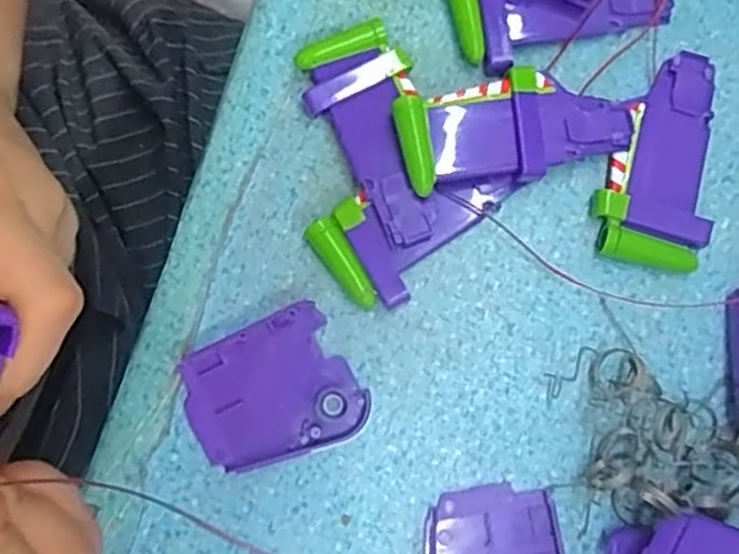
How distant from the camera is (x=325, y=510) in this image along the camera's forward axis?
0.28 m

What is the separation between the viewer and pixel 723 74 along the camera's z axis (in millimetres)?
305

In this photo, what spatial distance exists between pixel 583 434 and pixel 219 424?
0.14m

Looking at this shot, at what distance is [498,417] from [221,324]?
0.11 metres

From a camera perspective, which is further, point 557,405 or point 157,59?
point 157,59

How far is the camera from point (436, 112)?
28.9 cm

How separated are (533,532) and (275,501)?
9.5cm

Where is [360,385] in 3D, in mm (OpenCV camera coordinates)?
(-3, 41, 283)

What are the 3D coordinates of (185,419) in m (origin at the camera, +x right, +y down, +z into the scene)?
(-0.068, 0.053, 0.281)

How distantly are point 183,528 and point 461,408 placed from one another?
4.36 inches

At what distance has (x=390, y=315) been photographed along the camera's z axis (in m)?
0.29

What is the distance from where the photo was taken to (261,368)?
28.1cm

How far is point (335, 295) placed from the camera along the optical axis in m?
0.29

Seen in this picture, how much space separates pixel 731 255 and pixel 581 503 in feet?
0.37

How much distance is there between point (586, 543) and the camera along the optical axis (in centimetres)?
27.3

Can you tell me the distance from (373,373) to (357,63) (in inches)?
4.82

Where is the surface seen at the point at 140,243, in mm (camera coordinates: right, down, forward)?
(-127, -19, 417)

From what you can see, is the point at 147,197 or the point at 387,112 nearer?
the point at 387,112

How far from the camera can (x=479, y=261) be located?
11.47 inches

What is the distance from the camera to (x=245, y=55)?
30.9cm

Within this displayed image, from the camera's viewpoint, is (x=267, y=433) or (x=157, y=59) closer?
(x=267, y=433)
